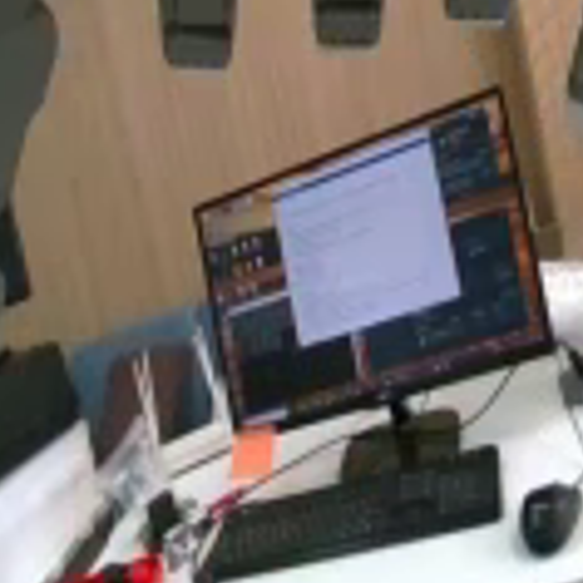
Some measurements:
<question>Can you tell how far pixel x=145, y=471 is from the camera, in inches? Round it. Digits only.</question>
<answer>48</answer>
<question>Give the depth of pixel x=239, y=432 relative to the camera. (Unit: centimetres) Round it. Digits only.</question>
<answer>116</answer>
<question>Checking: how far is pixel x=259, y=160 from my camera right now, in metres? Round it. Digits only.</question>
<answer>2.66</answer>
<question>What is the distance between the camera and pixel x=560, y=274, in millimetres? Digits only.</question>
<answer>1111</answer>
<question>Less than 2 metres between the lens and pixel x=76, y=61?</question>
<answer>No.</answer>
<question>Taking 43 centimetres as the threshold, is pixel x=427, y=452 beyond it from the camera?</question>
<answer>Yes.</answer>
